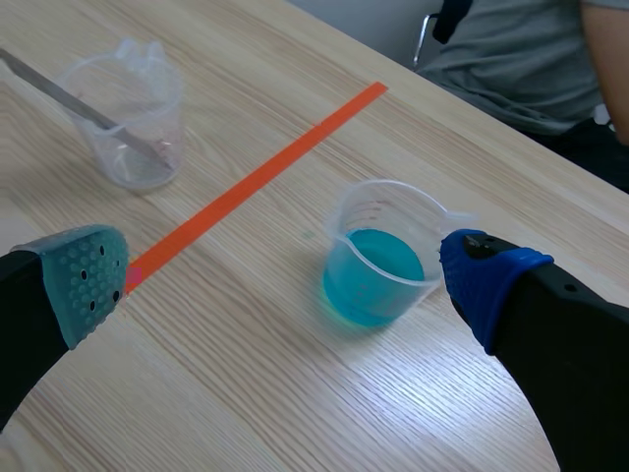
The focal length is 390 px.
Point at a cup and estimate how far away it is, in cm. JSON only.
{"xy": [387, 228], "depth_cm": 32.1}
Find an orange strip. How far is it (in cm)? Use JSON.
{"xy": [151, 261], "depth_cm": 31.5}
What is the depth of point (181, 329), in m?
0.289
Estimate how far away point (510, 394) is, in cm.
30.3
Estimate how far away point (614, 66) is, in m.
0.503
